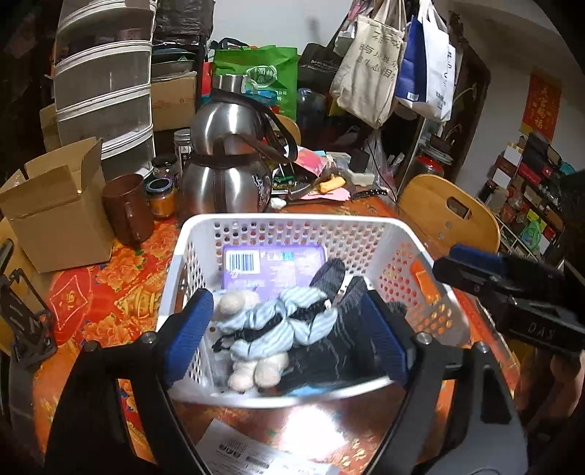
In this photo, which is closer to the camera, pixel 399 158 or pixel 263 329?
pixel 263 329

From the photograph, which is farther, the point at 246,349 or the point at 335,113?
the point at 335,113

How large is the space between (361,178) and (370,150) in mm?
231

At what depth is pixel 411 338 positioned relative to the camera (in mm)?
72

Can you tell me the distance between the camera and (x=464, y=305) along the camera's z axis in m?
0.339

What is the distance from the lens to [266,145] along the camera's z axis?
31.2 centimetres

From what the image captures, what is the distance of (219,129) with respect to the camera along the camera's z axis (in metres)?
0.289

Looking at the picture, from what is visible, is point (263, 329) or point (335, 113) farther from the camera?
point (335, 113)

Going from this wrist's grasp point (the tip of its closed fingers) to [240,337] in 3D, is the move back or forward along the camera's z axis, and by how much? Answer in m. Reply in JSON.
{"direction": "forward", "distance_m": 0.045}

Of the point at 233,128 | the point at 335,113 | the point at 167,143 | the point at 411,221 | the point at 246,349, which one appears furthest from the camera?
the point at 335,113

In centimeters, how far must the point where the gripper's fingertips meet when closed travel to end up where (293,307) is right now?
6.4

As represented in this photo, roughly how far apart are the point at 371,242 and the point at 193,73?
2.634 feet

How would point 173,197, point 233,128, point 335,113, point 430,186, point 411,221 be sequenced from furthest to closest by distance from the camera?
point 335,113, point 430,186, point 411,221, point 173,197, point 233,128

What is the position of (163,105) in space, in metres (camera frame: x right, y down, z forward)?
(-0.453, -0.461, 0.639)

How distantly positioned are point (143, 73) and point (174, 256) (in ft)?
1.326

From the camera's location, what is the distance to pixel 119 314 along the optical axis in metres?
0.250

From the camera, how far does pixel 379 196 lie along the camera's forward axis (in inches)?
24.88

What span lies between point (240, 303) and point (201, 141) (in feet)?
0.806

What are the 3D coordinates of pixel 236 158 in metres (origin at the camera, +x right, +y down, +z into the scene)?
(-0.075, -0.110, 0.320)

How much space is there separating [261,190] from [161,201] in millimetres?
207

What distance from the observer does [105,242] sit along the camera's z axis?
0.304m

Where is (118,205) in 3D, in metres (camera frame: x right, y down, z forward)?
(-0.281, -0.043, 0.297)

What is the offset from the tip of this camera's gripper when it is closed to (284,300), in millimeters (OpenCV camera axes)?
(-2, 25, 57)

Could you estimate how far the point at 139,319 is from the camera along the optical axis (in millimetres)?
255

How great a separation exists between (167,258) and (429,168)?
211.3 centimetres

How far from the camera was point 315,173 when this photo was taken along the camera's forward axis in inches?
19.92

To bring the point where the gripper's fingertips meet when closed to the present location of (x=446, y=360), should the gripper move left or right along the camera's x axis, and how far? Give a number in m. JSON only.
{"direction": "right", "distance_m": 0.059}
